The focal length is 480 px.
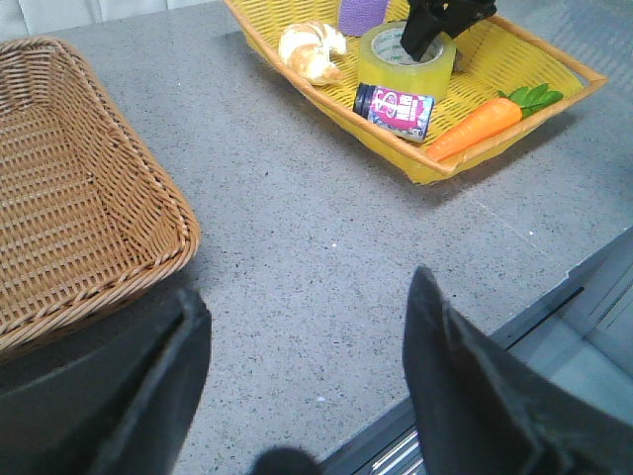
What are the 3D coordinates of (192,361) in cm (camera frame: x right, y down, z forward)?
(-2.6, 3.0, 10.0)

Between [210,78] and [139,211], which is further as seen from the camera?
[210,78]

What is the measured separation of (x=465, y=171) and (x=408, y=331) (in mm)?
415

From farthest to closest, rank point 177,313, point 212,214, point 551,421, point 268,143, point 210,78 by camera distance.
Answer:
point 210,78 → point 268,143 → point 212,214 → point 177,313 → point 551,421

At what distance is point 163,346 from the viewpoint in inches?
3.49

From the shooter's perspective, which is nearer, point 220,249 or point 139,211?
point 139,211

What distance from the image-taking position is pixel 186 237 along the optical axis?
0.324 metres

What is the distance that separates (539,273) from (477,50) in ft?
1.104

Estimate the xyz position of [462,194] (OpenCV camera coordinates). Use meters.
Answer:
(0.142, -0.021, 0.476)

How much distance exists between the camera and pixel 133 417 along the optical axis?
76mm

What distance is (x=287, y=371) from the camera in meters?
0.334

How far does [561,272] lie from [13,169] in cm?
48.5

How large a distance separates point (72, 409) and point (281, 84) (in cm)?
56.1

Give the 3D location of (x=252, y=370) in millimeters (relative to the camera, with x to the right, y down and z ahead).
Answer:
(-44, 106, 333)

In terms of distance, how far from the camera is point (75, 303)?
0.285 m

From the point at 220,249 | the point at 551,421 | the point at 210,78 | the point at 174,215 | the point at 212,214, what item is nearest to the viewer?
the point at 551,421

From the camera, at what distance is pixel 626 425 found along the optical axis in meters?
0.067

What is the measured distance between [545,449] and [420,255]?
1.177ft

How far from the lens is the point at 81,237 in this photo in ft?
1.263

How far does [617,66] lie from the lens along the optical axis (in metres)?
0.691

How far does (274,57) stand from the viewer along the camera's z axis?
51.6cm

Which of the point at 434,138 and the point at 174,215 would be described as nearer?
the point at 174,215

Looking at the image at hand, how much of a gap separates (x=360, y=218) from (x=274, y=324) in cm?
13.5
